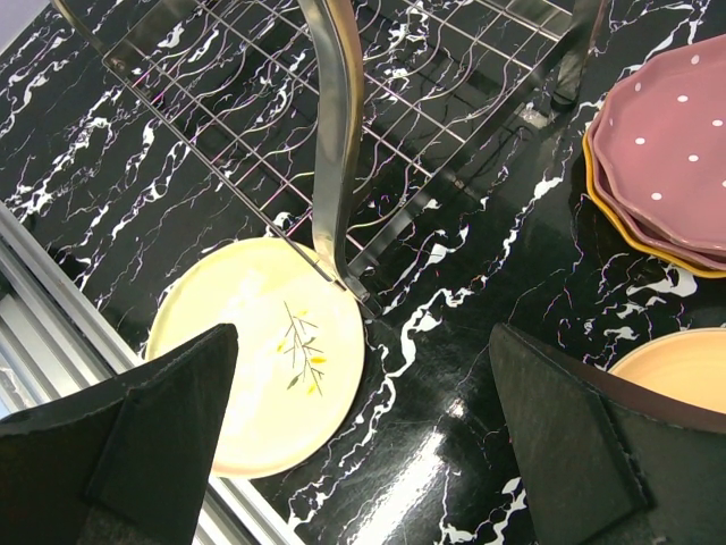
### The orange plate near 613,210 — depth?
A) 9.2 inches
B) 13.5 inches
B

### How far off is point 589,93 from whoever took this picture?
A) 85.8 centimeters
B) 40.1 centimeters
B

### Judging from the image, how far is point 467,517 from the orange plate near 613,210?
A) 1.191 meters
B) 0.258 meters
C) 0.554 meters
B

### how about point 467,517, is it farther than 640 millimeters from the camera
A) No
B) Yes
A

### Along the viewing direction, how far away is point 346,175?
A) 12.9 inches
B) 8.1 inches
B

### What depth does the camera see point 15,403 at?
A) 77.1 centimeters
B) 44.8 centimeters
B

